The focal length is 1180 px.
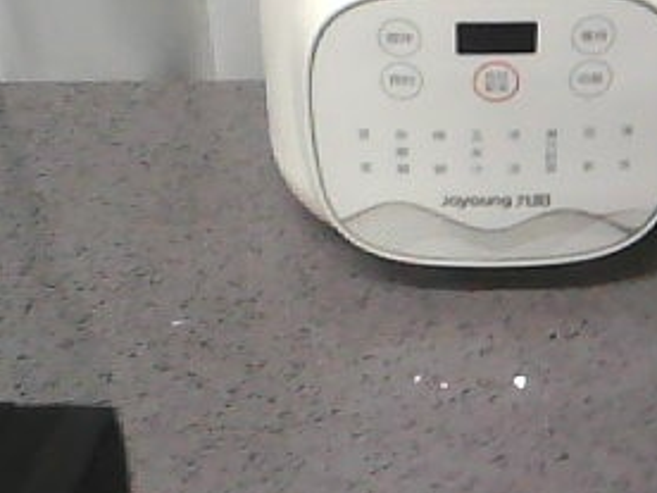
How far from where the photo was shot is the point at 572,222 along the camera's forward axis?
1.600 ft

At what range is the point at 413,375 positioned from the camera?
0.489m

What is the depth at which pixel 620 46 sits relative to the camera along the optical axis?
436 mm

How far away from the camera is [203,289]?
54.3cm

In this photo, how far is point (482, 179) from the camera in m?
0.477

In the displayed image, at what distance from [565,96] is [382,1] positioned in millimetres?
81

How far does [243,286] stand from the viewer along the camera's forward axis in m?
0.542

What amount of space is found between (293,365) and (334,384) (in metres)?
0.021

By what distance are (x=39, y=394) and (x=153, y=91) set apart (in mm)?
234

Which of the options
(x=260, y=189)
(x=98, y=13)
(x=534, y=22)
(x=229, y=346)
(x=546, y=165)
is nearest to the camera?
(x=534, y=22)

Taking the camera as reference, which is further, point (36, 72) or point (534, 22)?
point (36, 72)

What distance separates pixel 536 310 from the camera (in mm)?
511

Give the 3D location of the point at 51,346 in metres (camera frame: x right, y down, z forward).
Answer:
(-0.117, 0.042, 0.524)

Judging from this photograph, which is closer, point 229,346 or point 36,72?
point 229,346

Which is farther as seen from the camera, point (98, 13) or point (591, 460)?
point (98, 13)

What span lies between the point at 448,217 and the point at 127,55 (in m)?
0.275

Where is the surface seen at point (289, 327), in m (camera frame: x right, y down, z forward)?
(-0.017, 0.035, 0.519)

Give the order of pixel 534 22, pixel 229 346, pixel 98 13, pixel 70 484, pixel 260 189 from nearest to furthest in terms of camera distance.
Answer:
1. pixel 70 484
2. pixel 534 22
3. pixel 229 346
4. pixel 260 189
5. pixel 98 13

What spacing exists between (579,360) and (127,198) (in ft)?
0.806

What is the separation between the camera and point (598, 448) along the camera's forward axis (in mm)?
450

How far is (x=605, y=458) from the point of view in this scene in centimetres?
44.7

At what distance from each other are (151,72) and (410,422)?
12.33 inches

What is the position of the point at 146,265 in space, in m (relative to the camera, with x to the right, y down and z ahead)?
(-0.083, 0.008, 0.561)
